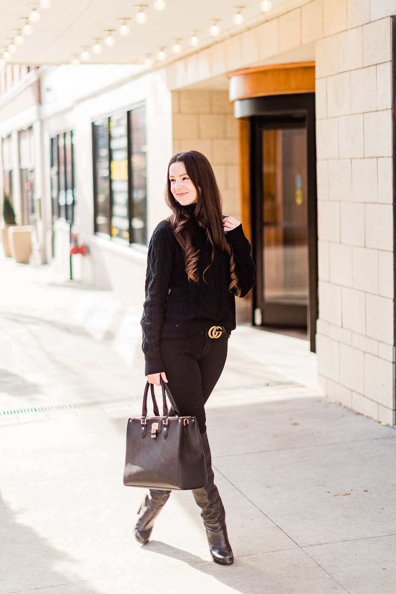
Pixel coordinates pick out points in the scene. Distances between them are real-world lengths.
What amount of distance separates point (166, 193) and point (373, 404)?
290 centimetres

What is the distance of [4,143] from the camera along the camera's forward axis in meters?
27.9

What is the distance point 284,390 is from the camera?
257 inches

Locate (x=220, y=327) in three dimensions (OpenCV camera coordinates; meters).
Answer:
(0.10, 0.14, 3.39)

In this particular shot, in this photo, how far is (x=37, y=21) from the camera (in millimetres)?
7172

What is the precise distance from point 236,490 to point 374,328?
1854 millimetres

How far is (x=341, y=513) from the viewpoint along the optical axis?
401 cm

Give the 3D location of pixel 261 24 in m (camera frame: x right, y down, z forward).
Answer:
(0.62, -2.65, 7.22)

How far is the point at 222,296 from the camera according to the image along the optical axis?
3.41 metres

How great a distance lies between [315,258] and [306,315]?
156 centimetres

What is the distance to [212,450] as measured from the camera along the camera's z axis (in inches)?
198

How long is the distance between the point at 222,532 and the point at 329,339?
308 cm

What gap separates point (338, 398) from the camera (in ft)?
20.1

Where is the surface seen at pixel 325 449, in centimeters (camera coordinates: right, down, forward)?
(86, 103, 502)

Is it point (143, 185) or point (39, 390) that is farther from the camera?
point (143, 185)

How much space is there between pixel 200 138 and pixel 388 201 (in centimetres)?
498

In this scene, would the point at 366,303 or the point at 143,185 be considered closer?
the point at 366,303

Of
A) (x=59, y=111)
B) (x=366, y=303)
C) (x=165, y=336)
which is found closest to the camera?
(x=165, y=336)

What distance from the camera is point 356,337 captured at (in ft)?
19.1

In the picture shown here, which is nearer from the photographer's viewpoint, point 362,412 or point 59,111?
point 362,412

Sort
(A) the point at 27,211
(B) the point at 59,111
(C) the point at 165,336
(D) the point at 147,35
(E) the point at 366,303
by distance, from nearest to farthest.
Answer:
(C) the point at 165,336, (E) the point at 366,303, (D) the point at 147,35, (B) the point at 59,111, (A) the point at 27,211

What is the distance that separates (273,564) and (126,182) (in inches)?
386

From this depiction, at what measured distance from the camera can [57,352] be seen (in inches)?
321
